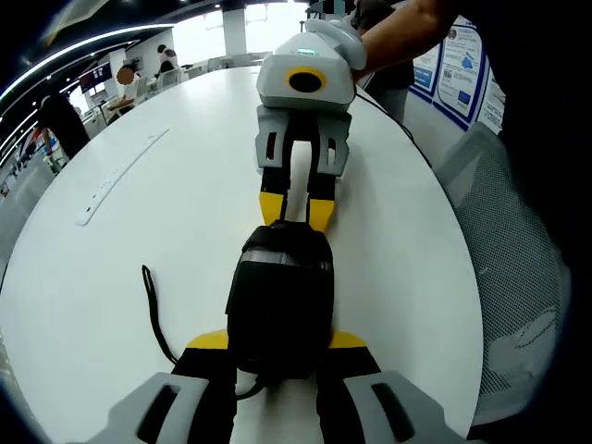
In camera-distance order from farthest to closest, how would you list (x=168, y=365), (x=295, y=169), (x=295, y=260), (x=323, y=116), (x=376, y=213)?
(x=295, y=169), (x=376, y=213), (x=323, y=116), (x=168, y=365), (x=295, y=260)

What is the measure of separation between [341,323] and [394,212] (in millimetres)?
147

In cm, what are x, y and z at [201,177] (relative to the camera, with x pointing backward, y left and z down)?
(-24.9, 12.0, -8.2)

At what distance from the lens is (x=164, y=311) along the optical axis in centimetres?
14.5

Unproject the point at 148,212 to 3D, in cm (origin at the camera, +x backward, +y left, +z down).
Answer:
(-21.5, 18.5, -3.1)

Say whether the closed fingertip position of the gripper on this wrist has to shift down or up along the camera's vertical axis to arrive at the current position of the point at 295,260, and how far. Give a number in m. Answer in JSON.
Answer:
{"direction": "up", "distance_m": 0.048}

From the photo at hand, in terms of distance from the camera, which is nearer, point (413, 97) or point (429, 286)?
point (429, 286)

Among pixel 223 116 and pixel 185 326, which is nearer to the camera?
pixel 185 326

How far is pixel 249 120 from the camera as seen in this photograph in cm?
36.3

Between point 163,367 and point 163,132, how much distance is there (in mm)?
498

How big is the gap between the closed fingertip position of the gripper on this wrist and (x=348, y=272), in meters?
0.079

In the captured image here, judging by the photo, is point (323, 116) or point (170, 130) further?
point (170, 130)

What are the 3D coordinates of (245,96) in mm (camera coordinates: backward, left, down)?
(-497, 129, -437)

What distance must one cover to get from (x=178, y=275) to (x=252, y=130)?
0.949ft

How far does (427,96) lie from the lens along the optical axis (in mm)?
1258

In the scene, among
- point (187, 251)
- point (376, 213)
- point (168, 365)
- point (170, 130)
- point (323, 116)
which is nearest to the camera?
point (168, 365)

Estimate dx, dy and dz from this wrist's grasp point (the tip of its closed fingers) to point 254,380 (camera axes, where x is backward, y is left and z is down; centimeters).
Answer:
(-0.2, 2.7, 5.1)

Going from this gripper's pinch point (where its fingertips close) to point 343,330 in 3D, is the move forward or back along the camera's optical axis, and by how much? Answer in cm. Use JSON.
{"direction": "forward", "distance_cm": 2.4}

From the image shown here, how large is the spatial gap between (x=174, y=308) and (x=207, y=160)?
22.4 cm

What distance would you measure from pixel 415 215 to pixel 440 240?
47 mm

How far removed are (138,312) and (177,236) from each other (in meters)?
0.094

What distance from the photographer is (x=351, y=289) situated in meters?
0.159

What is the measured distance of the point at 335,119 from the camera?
0.156 metres

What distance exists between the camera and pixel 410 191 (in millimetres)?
234

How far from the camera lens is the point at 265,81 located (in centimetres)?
11.9

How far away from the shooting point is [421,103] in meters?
1.392

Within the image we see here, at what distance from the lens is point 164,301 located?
0.494ft
